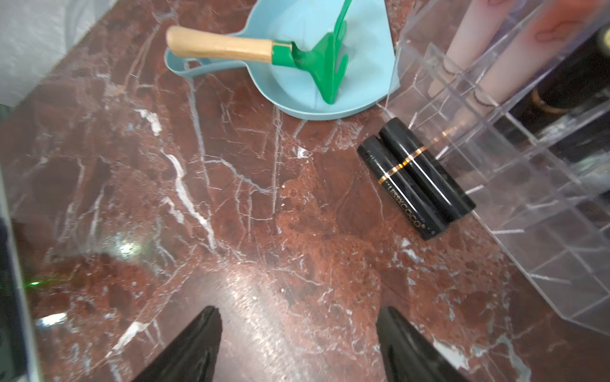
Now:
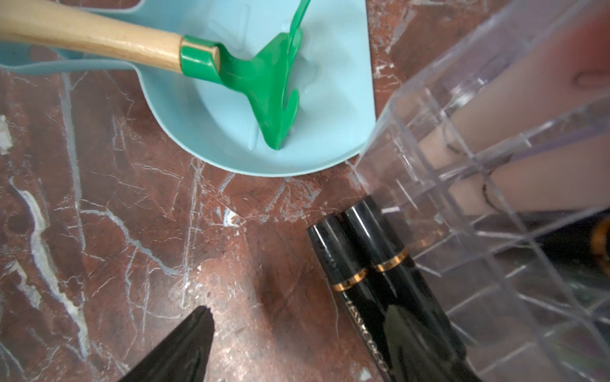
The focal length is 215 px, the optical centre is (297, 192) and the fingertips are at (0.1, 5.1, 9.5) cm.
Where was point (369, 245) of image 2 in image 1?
[400, 146]
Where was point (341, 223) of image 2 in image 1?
[379, 139]
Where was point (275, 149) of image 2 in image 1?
[329, 104]
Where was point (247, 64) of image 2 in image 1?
[307, 54]
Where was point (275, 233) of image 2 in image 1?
[333, 158]
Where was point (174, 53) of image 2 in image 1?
[269, 50]
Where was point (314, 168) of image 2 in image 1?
[357, 110]
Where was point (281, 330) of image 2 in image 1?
[342, 219]
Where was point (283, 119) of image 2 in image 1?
[334, 82]
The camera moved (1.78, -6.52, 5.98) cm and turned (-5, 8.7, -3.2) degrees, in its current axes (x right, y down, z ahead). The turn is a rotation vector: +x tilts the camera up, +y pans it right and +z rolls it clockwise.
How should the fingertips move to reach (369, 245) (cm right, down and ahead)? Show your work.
Match in image 1: (400, 146)
Lens distortion: small, but non-square pixels can throw off triangulation
Depth ≈ 10.4 cm
Right of the camera ≈ 3.5 cm
Down from the camera ≈ 2.4 cm
Offset = (right, down, depth) − fingertips = (3.5, 2.4, 10.4) − (0.1, 5.1, 9.5) = (3.4, -2.7, 0.9) cm
Is that point where the fingertips would close? no
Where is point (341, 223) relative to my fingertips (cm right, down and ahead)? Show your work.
Match in image 1: (379, 139)
Lens distortion: small, but non-square pixels can throw off triangulation
Depth ≈ 11.1 cm
Right of the camera = (x − centre x) × depth / focal length = (341 − 297) × 11.1 / 215 = 2.3 cm
Down from the camera = (y − centre y) × depth / focal length = (223 − 192) × 11.1 / 215 = 1.6 cm
Offset = (right, down, depth) − fingertips = (2.3, 1.6, 11.1) − (0.1, 5.1, 9.5) = (2.2, -3.5, 1.6) cm
Is that point where the fingertips would close? no
